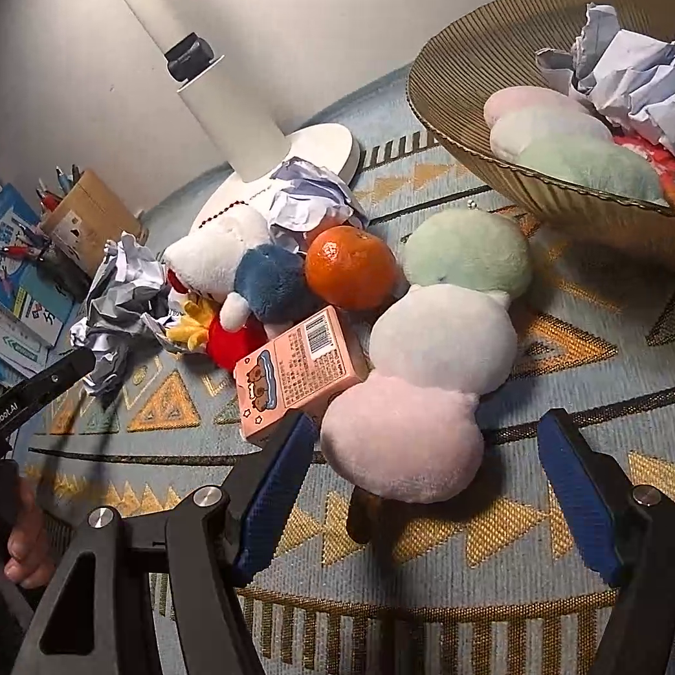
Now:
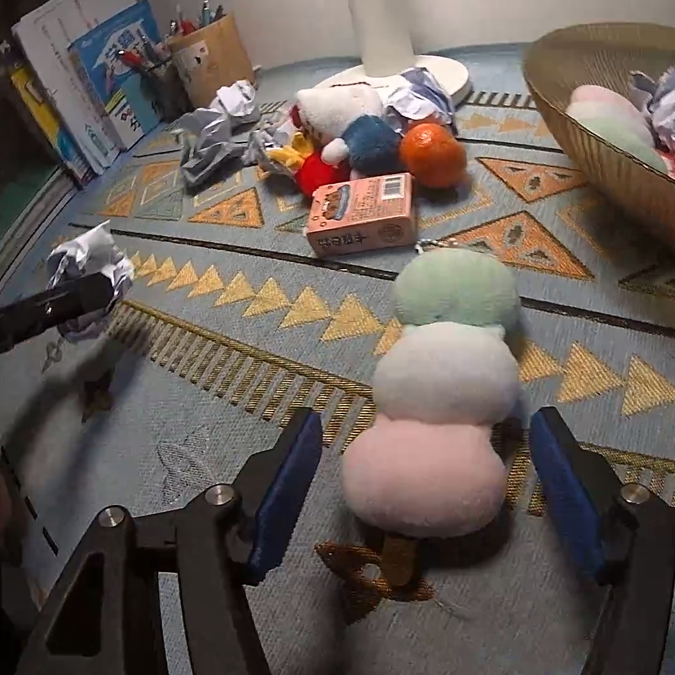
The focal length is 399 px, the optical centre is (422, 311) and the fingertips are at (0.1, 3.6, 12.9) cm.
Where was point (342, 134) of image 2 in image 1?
[233, 286]
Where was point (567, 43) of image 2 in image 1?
[448, 48]
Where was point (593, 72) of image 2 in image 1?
[491, 71]
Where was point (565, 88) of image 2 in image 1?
[471, 105]
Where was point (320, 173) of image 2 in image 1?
[230, 344]
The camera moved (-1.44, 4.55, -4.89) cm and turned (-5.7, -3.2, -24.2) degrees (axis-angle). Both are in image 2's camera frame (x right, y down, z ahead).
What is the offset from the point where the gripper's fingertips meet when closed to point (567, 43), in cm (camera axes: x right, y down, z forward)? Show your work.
In image 1: (448, 48)
Lens distortion: too large to triangulate
Depth ≈ 21.3 cm
Right of the camera ≈ 9.9 cm
Down from the camera ≈ -18.2 cm
From the fingertips = (right, down, depth) - fingertips = (9.9, -18.2, 21.3) - (0.1, 3.6, 12.9) = (9.8, -21.8, 8.4) cm
Would closing now pinch that exact spot? no
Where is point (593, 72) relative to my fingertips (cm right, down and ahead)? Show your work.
In image 1: (491, 71)
Lens distortion: too large to triangulate
Depth ≈ 22.7 cm
Right of the camera ≈ 12.1 cm
Down from the camera ≈ -17.0 cm
From the fingertips = (right, down, depth) - fingertips = (12.1, -17.0, 22.7) - (0.1, 3.6, 12.9) = (12.0, -20.6, 9.8) cm
Would closing now pinch that exact spot? no
